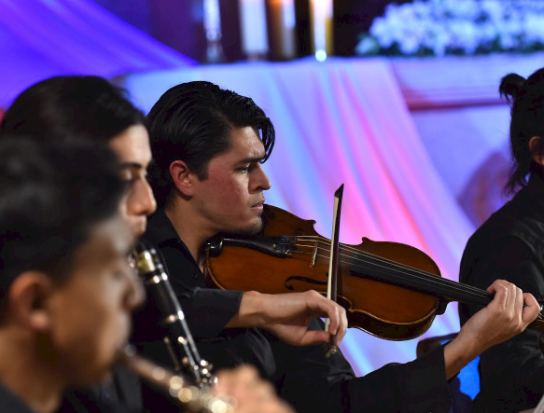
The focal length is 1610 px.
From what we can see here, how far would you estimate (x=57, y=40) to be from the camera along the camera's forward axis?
6181 mm

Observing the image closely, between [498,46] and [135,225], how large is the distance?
502 cm

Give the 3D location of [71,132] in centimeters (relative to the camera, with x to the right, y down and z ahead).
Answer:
(-34, -13, 276)

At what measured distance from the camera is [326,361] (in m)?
3.92

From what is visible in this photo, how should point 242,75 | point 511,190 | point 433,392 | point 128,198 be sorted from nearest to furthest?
point 128,198 → point 433,392 → point 511,190 → point 242,75

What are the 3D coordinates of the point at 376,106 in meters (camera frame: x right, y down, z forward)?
(0.46, -0.44, 7.17)

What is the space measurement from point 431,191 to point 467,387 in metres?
2.89

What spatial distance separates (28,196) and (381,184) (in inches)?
209

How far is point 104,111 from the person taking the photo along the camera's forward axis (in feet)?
9.29

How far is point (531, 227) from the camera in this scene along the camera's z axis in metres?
4.70

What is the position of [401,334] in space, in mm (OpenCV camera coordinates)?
(310, 306, 3851)

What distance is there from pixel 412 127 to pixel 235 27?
4.93 ft

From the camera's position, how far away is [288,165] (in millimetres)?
6766

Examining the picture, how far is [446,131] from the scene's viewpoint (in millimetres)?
7424

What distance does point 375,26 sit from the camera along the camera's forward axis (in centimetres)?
746

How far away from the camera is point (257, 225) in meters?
3.95

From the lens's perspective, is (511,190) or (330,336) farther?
(511,190)

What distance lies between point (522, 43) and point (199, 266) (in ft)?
13.0

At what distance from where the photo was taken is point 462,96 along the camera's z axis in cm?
740

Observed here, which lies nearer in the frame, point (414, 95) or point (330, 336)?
point (330, 336)

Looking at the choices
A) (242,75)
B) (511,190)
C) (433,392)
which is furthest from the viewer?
(242,75)

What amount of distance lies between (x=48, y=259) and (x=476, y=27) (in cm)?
586

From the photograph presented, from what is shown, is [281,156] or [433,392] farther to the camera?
[281,156]
